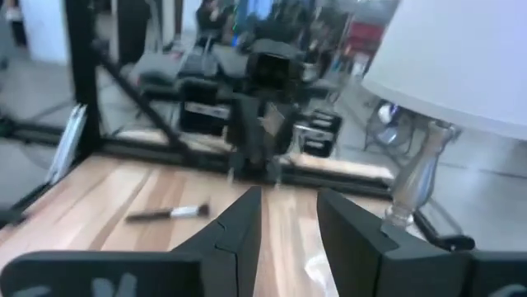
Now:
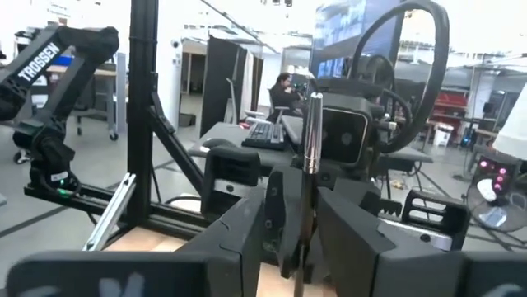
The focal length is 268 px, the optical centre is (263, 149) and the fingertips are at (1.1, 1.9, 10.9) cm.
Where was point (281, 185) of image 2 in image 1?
[238, 108]
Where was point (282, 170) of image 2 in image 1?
[240, 98]
